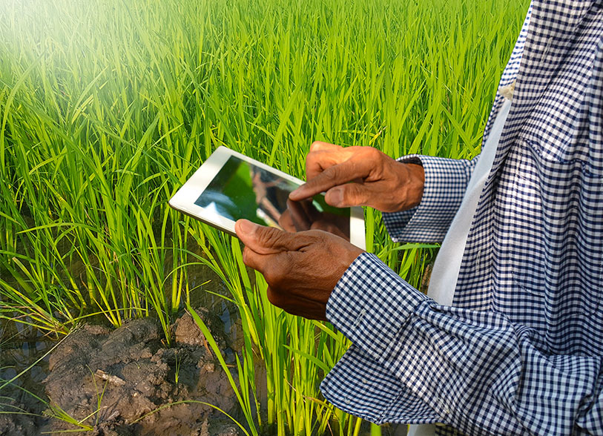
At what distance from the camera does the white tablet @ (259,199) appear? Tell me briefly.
Somewhere near 79.0 cm.
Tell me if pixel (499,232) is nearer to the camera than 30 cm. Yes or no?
no
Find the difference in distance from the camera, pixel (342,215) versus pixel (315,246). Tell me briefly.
Pixel (342,215) is farther by 13.8 cm.
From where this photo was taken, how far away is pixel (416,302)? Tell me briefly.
About 61.9 cm.
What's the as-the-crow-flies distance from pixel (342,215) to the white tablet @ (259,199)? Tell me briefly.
Roughly 9.0 cm.
